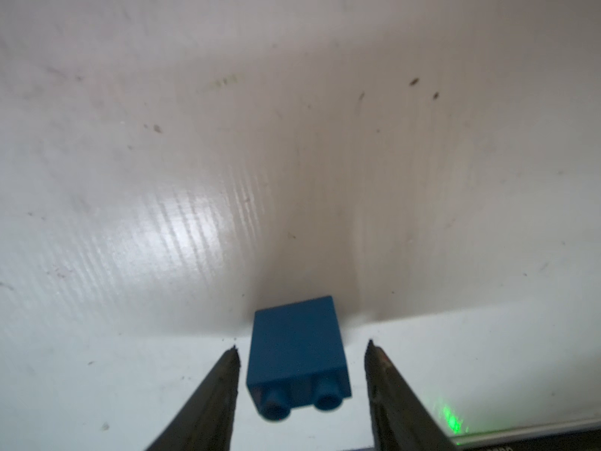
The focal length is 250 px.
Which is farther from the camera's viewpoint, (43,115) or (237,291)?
(237,291)

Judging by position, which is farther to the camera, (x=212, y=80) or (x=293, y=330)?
(x=293, y=330)

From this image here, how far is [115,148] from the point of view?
0.07 meters

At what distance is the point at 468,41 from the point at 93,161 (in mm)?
114

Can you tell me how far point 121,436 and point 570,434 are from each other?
0.27 meters

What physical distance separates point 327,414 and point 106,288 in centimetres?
12.1

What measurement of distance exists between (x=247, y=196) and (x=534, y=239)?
4.54 inches

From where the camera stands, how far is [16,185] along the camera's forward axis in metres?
0.07

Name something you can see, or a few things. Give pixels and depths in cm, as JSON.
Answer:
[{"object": "blue brick", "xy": [297, 354], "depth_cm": 8.4}]

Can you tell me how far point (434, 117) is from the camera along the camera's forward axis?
0.08 metres

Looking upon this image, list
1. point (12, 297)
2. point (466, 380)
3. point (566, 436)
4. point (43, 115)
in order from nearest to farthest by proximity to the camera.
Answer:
point (43, 115) < point (12, 297) < point (466, 380) < point (566, 436)

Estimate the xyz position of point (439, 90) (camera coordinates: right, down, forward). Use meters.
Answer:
(0.042, -0.039, 0.077)

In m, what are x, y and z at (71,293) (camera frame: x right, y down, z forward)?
(-0.083, 0.023, 0.091)

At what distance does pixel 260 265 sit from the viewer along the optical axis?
0.10 metres

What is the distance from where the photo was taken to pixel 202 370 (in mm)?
114

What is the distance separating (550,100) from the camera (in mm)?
82

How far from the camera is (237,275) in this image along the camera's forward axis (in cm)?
9.7

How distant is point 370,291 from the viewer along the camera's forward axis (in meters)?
0.11
